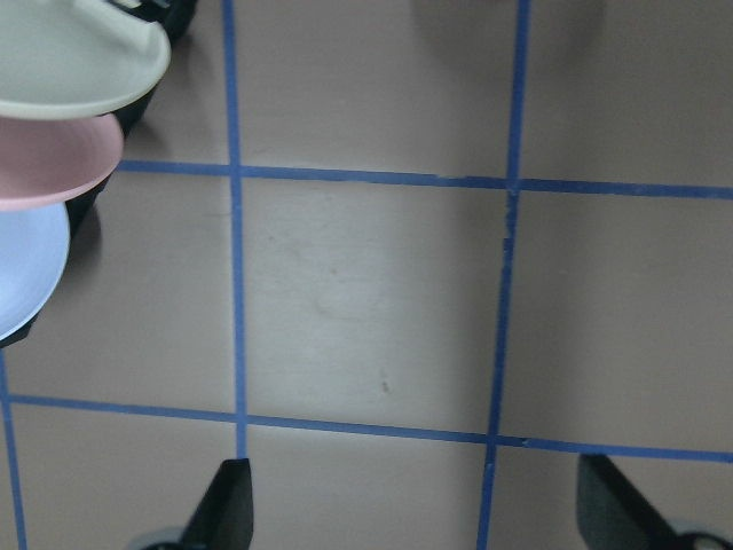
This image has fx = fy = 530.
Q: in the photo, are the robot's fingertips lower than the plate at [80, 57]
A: Yes.
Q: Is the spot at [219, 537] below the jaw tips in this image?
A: Yes.
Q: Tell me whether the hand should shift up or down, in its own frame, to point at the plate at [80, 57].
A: Up.
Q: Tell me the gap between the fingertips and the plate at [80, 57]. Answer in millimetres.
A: 388 mm.
